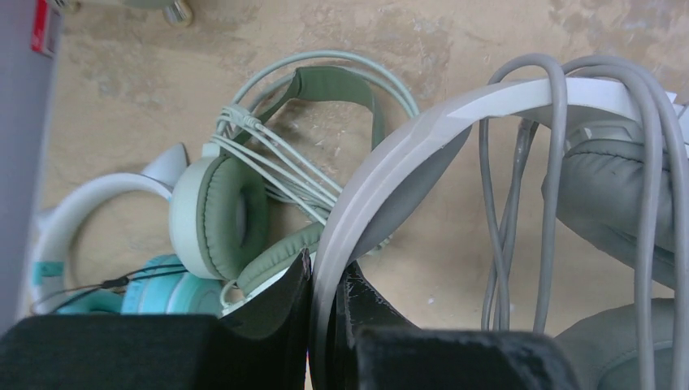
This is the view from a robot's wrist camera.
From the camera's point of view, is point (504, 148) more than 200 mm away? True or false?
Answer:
True.
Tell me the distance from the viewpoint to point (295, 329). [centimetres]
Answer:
8.6 cm.
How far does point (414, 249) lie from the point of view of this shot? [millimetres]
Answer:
321 mm.
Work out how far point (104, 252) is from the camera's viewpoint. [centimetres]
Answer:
35.3 cm.
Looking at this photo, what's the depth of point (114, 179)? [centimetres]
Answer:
32.3 cm.
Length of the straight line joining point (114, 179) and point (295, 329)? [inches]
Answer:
12.5 in.
